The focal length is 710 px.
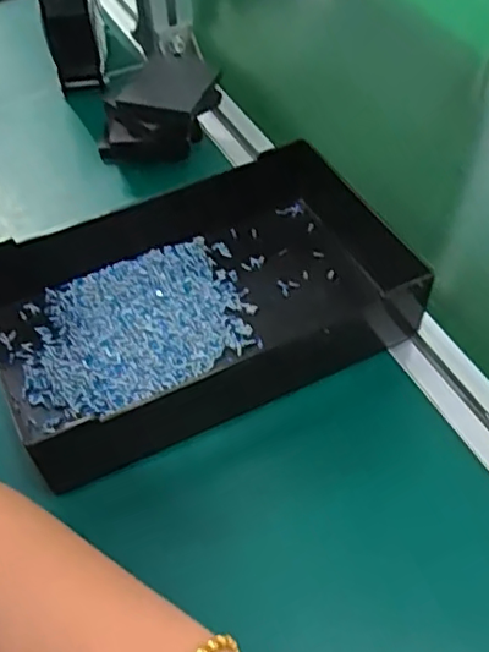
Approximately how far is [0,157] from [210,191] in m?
0.266

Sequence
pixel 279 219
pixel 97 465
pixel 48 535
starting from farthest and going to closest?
pixel 279 219
pixel 97 465
pixel 48 535

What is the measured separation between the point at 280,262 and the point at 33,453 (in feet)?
0.749

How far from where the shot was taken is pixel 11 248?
46.3 centimetres

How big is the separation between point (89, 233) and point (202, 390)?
0.153 metres

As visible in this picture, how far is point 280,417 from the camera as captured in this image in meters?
0.431

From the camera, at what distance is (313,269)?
19.85 inches

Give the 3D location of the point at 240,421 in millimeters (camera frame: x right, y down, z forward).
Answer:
(-3, 59, 428)

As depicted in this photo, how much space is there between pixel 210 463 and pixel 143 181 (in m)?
0.298

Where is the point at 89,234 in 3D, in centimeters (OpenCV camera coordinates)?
(-10.3, -5.9, 48.0)

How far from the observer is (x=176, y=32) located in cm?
67.5

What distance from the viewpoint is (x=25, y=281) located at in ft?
1.611

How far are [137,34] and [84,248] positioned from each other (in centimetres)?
36.4

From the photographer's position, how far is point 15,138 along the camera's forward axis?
662 mm

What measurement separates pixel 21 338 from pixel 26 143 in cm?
27.3

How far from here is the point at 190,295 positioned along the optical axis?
0.485 meters

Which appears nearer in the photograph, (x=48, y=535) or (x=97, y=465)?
(x=48, y=535)

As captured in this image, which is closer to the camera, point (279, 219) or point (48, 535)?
point (48, 535)

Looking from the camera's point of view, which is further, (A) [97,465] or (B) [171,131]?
(B) [171,131]

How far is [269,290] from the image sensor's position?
0.490 metres

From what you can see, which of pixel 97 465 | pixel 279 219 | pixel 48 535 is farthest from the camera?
pixel 279 219

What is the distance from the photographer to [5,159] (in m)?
0.673

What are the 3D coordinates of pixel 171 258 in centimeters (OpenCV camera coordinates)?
(-5.1, -4.6, 50.9)
